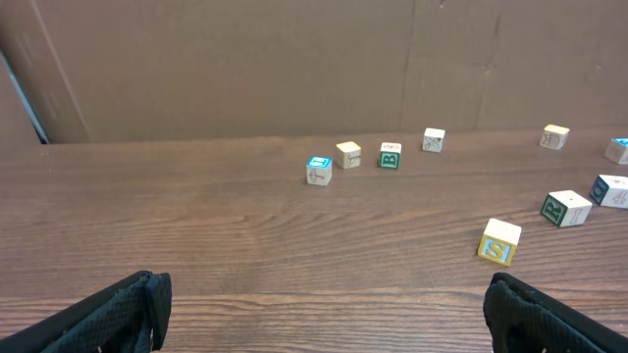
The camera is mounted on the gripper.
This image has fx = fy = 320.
Verify: pixel <301, 37> has smaller depth from the camera than pixel <40, 126>. Answer yes or no.

yes

need distance pixel <592, 71> to pixel <40, 126>
(in cm)

Pixel <40, 126> lies at a distance from pixel <592, 71> of about 111.5 cm.

Determine whether pixel <546, 260> or pixel <592, 71> is closer to the camera.

Pixel <546, 260> and pixel <592, 71> differ in depth, and the closer of them is pixel <546, 260>.

At what distance from the camera does pixel <156, 39> appear? (in cm)

In camera coordinates, pixel <156, 39> has a depth of 57.6 cm.

Say how far pixel <366, 42> is from pixel <301, 37>. (in cm)

The straight-line distance between pixel <366, 42> and pixel <301, 37> is 11.3 cm.

Distance of pixel <391, 123> from the lens? (in cm)

The depth of pixel <391, 123> is 62.4 cm.

